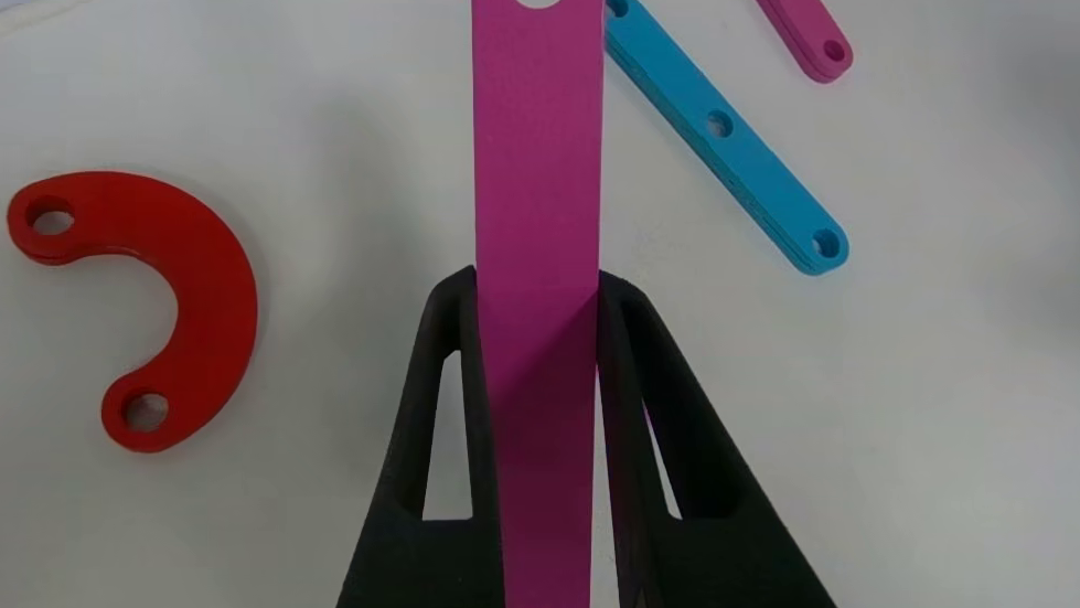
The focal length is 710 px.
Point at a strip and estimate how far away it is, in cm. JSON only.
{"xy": [537, 152], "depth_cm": 10.9}
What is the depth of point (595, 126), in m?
0.108
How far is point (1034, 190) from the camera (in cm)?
26.0
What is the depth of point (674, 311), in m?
0.207
